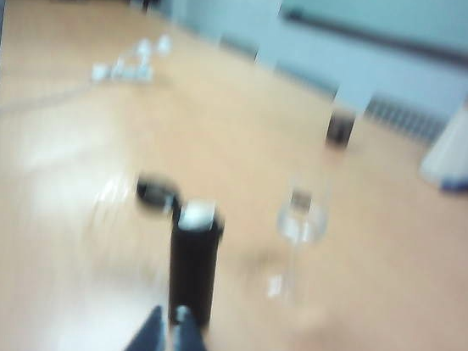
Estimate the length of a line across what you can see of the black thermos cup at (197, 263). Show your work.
Real span ≈ 5.8 cm
Opposite edges: (170, 260), (214, 265)
Span in pixels = √((214 - 170)² + (265 - 260)²) = 44 px
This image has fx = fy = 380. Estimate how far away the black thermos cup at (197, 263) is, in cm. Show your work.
Depth = focal length × real span / span in pixels = 380 × 5.8 / 44 = 50.1 cm
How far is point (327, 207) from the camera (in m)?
0.921
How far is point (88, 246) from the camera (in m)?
0.750
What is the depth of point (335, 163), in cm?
114.5
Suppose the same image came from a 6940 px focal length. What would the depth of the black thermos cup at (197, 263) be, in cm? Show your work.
Depth = focal length × real span / span in pixels = 6940 × 5.8 / 44 = 914.8 cm
